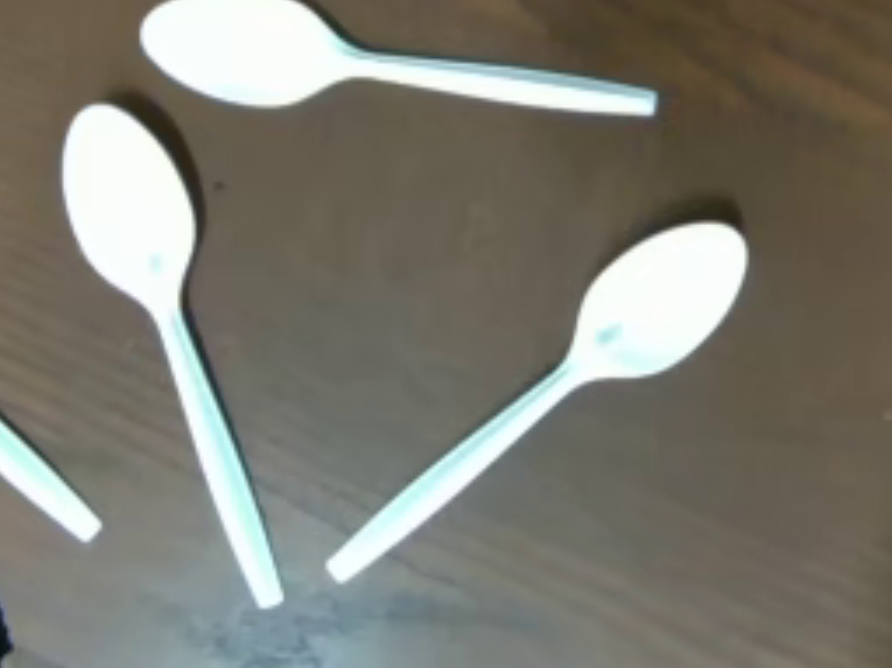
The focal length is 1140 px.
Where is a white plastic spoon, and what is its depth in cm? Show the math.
Position in the image: (134, 222)
Endpoints: (96, 107), (262, 605)
Size in pixels = √((262 - 96)² + (605 - 107)²) = 525 px
Physical size ≈ 16.9 cm
Distance from the camera = focal length · physical size / size in pixels = 1140 · 16.9 / 525 = 36.7 cm
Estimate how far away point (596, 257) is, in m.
0.38
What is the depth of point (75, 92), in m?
0.38
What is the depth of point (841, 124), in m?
0.38
